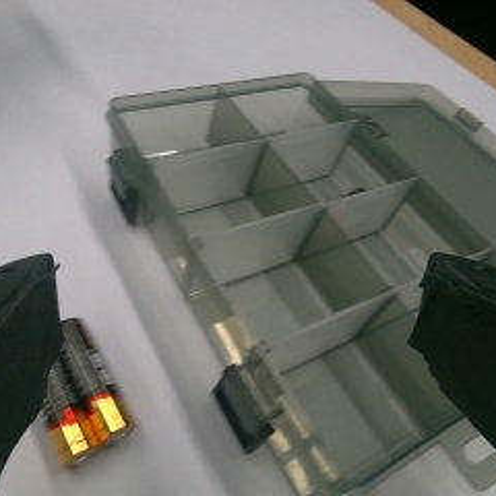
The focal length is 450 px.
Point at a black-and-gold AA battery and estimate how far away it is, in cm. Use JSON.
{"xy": [83, 360], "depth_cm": 16.9}
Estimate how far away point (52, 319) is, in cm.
8.8
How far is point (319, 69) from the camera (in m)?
0.364
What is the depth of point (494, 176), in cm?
30.7
